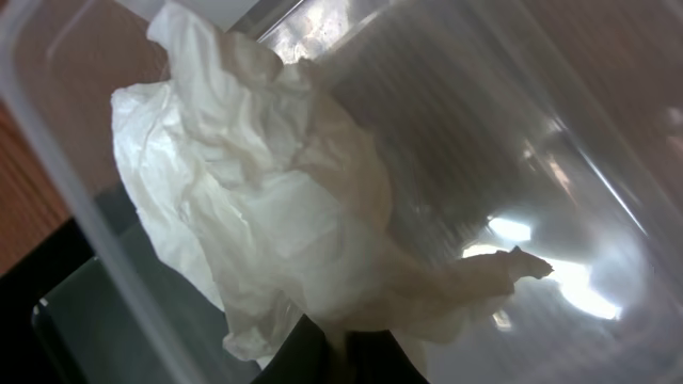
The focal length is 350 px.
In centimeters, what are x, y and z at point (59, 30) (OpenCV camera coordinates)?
(-20.8, -12.0, 25.2)

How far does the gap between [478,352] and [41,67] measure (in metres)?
0.360

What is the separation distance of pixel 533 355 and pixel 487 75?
6.19 inches

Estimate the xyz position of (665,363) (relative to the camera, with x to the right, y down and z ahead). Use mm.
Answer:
(165, 87, 176)

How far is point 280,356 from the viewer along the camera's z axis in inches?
2.47

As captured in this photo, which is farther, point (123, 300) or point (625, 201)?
point (123, 300)

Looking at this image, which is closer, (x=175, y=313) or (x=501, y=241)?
(x=501, y=241)

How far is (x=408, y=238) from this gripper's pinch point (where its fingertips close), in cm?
11.2

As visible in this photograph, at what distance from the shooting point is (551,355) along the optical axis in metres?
0.189

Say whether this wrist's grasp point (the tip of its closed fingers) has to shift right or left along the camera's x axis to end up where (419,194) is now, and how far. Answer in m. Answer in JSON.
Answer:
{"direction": "right", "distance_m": 0.045}

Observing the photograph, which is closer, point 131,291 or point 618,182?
point 618,182

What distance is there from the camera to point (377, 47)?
20.0 centimetres

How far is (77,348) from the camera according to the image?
25.6 cm

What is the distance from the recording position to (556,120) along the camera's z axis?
0.179m

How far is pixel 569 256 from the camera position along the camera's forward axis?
0.184 metres

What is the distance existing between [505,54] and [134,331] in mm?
299

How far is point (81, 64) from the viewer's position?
0.818ft

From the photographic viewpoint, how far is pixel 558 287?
18.6 cm

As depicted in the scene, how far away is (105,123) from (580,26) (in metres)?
0.301

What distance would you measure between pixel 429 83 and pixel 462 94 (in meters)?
0.019

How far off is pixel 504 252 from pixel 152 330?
0.783ft

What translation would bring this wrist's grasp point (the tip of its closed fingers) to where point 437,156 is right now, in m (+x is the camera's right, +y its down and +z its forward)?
(0.054, -0.055, 0.100)

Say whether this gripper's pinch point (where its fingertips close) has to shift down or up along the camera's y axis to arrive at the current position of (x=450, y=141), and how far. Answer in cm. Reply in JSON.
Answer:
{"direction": "up", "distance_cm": 6.3}

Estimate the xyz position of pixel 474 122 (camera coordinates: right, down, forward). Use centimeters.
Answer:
(7.3, -3.9, 19.1)

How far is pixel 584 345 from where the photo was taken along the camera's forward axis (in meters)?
0.185
